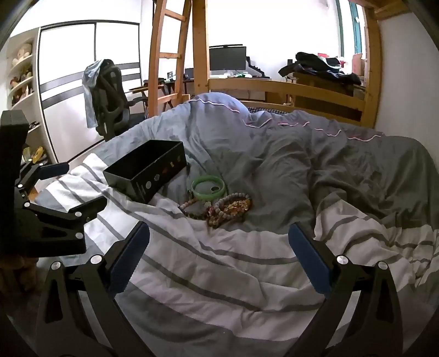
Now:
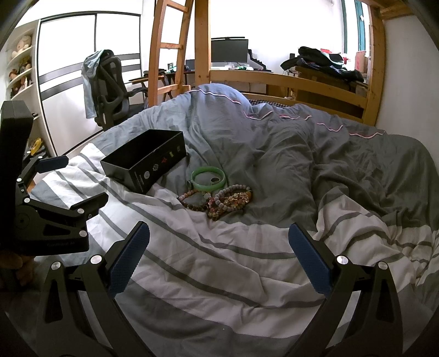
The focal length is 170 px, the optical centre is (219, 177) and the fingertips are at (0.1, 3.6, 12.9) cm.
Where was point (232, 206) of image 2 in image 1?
[232, 214]
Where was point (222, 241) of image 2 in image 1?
[222, 248]
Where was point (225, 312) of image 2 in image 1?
[225, 316]
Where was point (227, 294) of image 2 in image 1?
[228, 299]
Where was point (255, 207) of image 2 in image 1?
[254, 214]
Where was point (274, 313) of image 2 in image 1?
[273, 316]
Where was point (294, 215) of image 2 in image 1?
[292, 221]
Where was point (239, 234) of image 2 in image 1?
[238, 241]
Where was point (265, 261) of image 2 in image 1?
[264, 266]
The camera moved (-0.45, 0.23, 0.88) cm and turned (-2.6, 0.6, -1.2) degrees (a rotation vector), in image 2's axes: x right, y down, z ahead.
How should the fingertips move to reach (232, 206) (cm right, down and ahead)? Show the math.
Match in image 1: (232, 214)
Lens distortion: small
Without the rotation = (232, 214) rotated by (2.6, -0.6, 1.2) degrees = (229, 206)
Disparity in x = 229 − 232 = -3 px, too small to triangulate
Depth ≈ 29.5 cm
Right of the camera = (x − centre x) × depth ÷ focal length = (232 − 219) × 29.5 ÷ 170 = 2.3 cm
Down from the camera = (y − centre y) × depth ÷ focal length = (206 − 177) × 29.5 ÷ 170 = 5.0 cm
From the fingertips = (right, down, depth) − fingertips = (2.3, 5.0, 29.5) − (0.1, 3.6, 12.9) = (2.2, 1.4, 16.6) cm
Would the fingertips close on that exact spot? no
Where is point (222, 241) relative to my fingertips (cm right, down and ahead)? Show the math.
Match in image 1: (222, 248)
Lens distortion: small
Without the rotation = (222, 248) rotated by (2.6, -0.6, 1.2) degrees = (219, 239)
Disparity in x = 219 − 222 = -3 px, too small to triangulate
Depth ≈ 23.5 cm
Right of the camera ≈ 0.4 cm
Down from the camera ≈ 9.3 cm
From the fingertips = (right, down, depth) − fingertips = (0.4, 9.3, 23.5) − (0.1, 3.6, 12.9) = (0.3, 5.7, 10.6) cm
Would the fingertips close on that exact spot? no
